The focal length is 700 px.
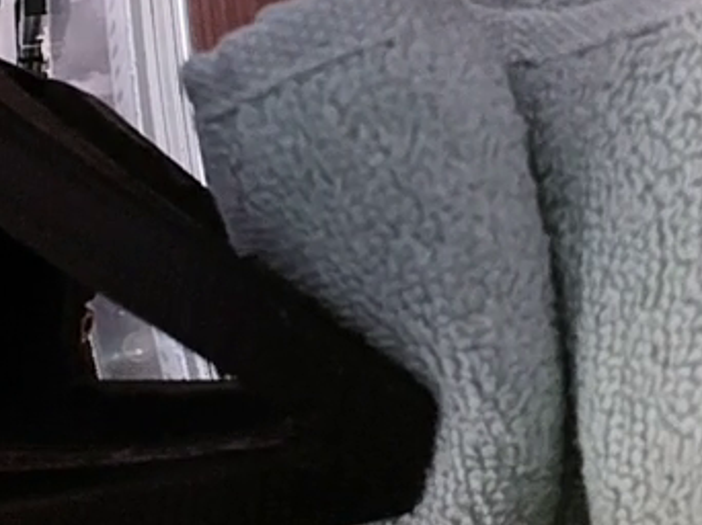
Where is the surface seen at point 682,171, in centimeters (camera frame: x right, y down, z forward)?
(3.0, -0.8, 5.7)

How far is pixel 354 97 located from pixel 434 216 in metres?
0.014

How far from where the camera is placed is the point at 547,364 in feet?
0.225

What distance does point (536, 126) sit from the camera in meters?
0.075

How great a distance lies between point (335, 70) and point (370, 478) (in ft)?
0.139

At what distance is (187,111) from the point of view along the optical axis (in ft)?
0.735

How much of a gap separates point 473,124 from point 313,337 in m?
0.026

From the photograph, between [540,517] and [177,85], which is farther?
[177,85]

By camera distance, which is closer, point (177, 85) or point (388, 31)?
point (388, 31)

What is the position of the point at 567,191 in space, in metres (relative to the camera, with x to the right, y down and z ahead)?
(0.023, -0.007, 0.070)

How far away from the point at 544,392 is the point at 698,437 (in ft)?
0.054

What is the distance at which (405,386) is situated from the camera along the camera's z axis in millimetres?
70

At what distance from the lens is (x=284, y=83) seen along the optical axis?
0.226ft

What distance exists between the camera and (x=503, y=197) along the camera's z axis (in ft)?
0.219

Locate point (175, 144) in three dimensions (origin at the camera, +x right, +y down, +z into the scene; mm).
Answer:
(-64, -41, 244)

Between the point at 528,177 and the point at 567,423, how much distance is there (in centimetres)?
2.7

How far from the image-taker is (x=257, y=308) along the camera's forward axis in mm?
67

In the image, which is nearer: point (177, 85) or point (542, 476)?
point (542, 476)

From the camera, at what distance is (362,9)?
6.7cm

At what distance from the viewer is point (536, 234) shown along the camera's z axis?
69 mm

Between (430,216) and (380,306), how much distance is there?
0.42 inches
